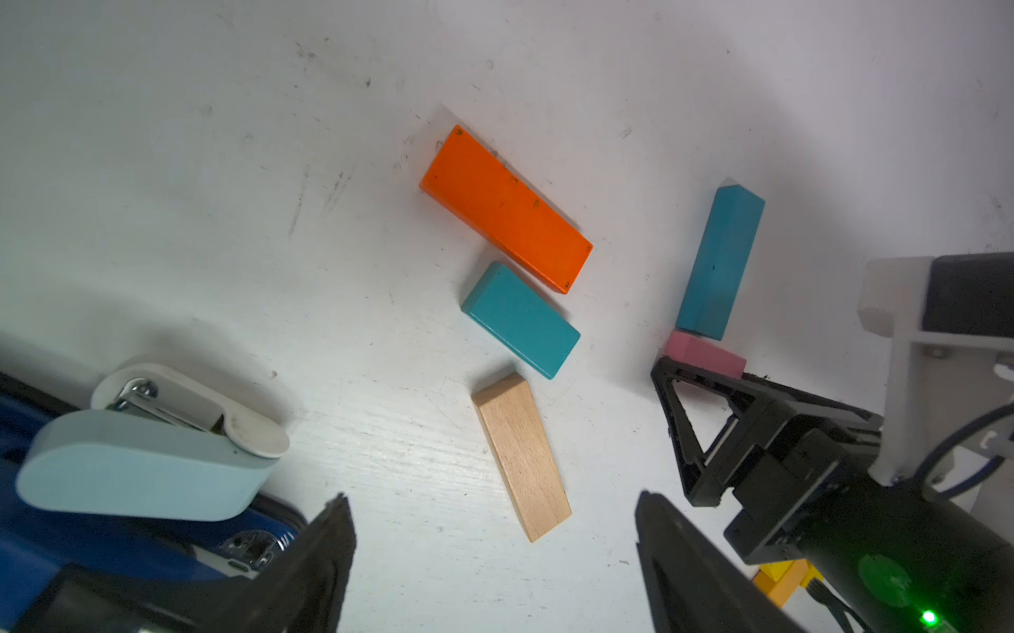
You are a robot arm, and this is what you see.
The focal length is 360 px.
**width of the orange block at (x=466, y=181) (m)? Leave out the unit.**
0.030

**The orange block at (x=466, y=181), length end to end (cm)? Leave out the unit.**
8.8

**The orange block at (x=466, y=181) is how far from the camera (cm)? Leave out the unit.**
16.0

